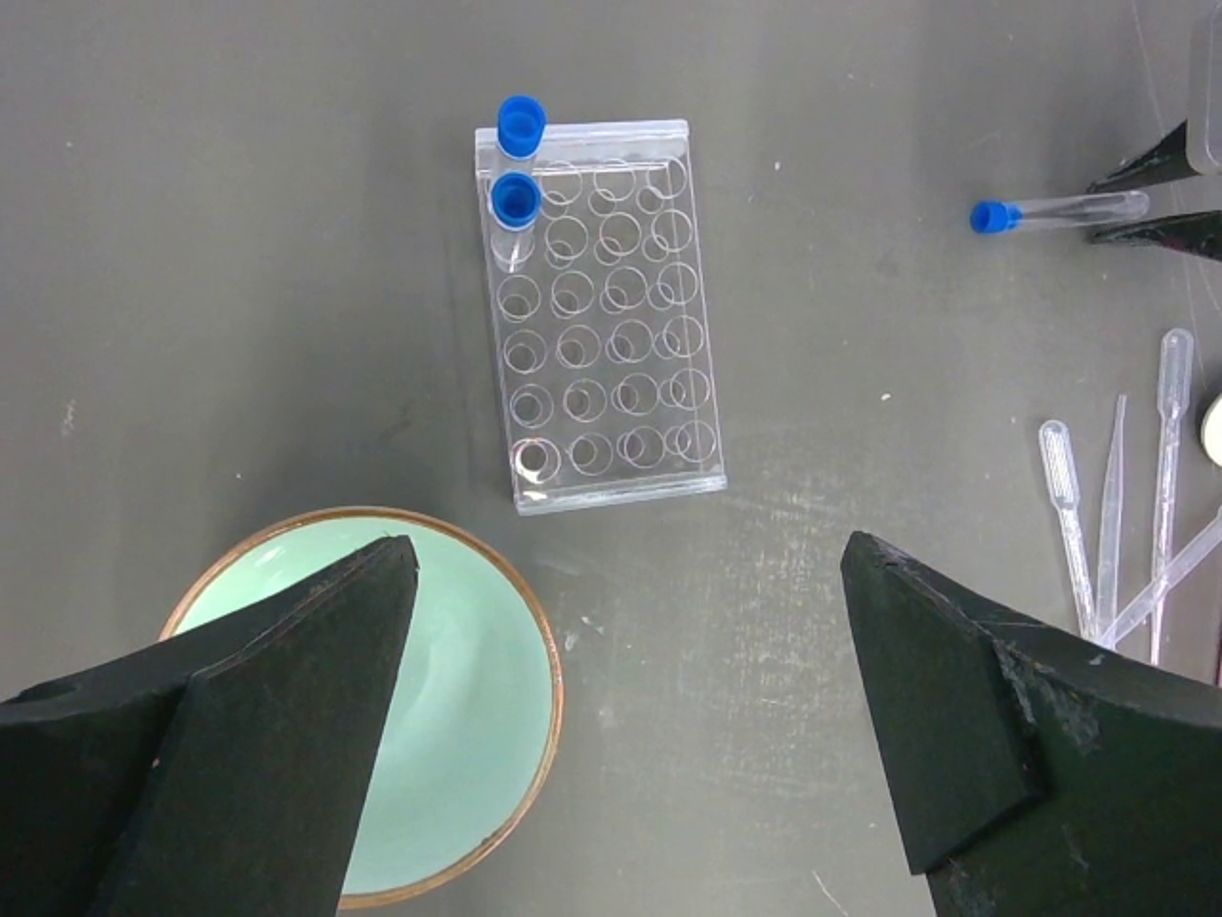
If the robot picked up the pale green bowl seen at <472, 721> and carried it over to the blue cap seen at <520, 119>, would it move up or down in the image? up
If the fingers spread to 30 mm, is the blue cap seen at <520, 119> too wide for them? Write 1 for yes and 0 for no. 0
